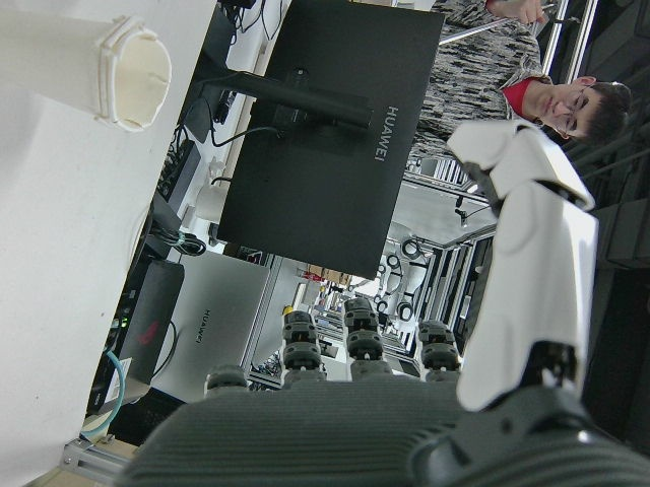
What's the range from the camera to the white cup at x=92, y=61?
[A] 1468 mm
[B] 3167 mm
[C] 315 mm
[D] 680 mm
C
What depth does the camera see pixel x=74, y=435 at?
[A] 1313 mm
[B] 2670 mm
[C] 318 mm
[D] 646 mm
D
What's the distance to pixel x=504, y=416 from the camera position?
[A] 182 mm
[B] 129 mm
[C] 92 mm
C
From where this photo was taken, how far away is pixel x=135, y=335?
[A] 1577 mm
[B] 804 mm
B
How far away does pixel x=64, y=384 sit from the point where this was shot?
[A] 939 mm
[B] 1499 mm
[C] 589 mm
C
